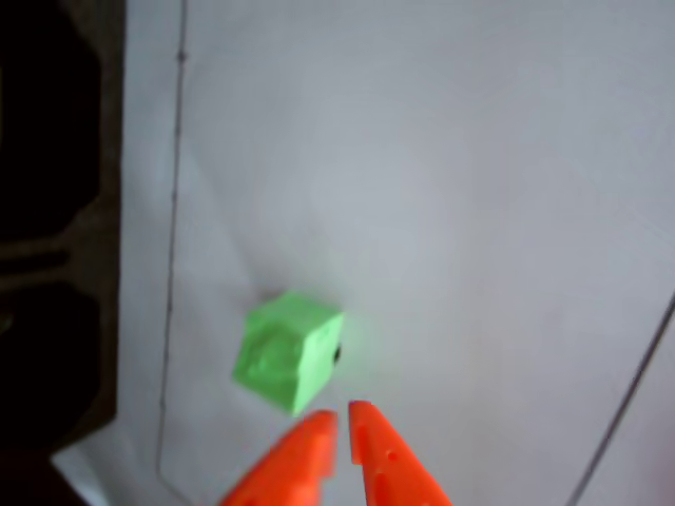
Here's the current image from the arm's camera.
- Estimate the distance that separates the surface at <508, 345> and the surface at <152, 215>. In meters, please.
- It's about 0.19m.
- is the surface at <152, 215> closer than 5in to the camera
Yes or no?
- No
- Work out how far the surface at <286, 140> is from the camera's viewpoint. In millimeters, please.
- Maybe 161mm.
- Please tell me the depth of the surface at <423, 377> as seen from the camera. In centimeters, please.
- The depth is 15cm.
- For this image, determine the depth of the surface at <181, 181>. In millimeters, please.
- That's 195mm.
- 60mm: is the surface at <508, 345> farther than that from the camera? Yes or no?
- Yes
